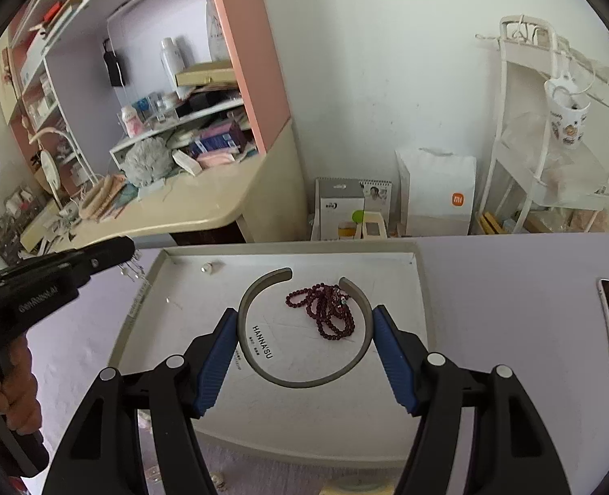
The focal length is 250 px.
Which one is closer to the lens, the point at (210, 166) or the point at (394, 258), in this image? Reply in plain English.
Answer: The point at (394, 258) is closer to the camera.
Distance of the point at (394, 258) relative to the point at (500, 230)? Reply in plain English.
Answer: Just about 565 mm.
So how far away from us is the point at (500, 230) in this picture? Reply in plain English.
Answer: Its depth is about 545 mm.
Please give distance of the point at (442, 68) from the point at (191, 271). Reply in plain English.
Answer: It comes to 714 mm.
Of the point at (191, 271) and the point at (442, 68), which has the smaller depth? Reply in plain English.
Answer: The point at (191, 271) is nearer the lens.
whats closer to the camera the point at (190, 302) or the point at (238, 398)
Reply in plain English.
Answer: The point at (238, 398) is in front.
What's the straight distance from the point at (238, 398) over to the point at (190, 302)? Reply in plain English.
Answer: Roughly 120 mm.
